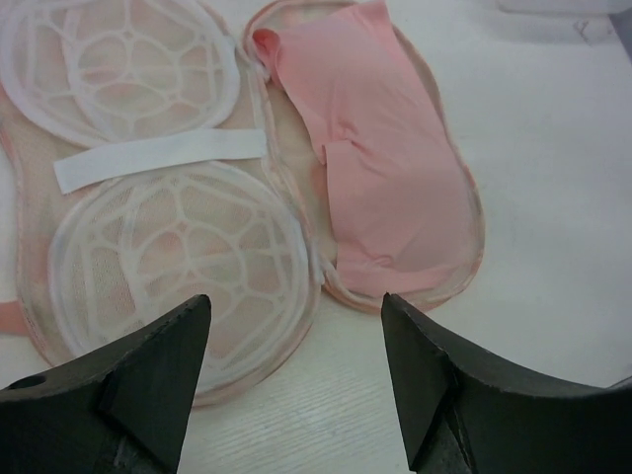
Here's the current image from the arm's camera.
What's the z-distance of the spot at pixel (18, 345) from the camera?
0.219 meters
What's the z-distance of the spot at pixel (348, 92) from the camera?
0.348 meters
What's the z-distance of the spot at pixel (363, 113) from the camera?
0.333 meters
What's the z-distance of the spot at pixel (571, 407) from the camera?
0.047 meters
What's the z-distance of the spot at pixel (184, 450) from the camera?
0.231 meters
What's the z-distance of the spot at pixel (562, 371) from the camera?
0.351 meters
